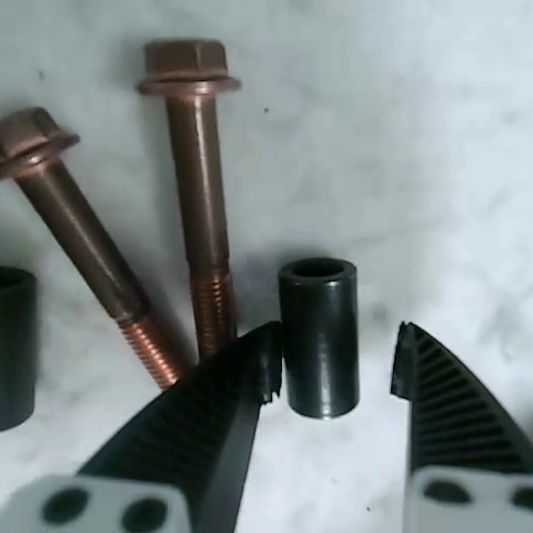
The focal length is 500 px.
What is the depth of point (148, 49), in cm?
9.9
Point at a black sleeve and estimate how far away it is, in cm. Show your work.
Pixel: (321, 322)
Opposite edges: (317, 257), (321, 418)
Apparent span = √((321 - 317)² + (418 - 257)²) = 161 px
True span ≈ 3.7 cm
Distance from the camera = focal length × true span / apparent span = 500 × 3.7 / 161 = 11.5 cm
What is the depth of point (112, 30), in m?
0.101
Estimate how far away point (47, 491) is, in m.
0.074
